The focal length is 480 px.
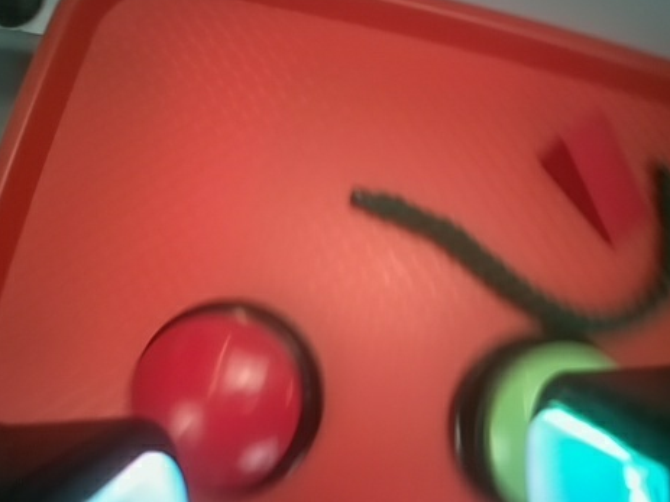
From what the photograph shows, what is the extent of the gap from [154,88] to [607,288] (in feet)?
0.890

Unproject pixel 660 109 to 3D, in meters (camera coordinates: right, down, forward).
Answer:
(0.195, -0.086, 0.272)

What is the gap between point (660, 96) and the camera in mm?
270

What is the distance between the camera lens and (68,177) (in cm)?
25.7

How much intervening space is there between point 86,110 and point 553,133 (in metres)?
0.261

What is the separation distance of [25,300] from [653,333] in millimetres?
331

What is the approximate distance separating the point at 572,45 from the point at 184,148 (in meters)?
0.225

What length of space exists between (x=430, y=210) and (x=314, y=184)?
2.50 inches

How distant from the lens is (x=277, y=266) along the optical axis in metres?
0.248

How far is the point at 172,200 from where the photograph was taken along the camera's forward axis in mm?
255

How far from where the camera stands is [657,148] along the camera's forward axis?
266 mm

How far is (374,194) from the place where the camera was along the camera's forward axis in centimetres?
25.6

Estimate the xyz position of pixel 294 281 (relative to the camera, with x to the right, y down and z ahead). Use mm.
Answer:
(-21, 15, 246)

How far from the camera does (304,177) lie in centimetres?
25.9

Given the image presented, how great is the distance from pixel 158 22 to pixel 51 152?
95 mm

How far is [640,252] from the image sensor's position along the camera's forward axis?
0.252 metres

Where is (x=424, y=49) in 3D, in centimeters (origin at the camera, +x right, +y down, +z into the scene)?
(5.2, -11.7, 27.7)

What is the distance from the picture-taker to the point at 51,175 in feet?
0.843
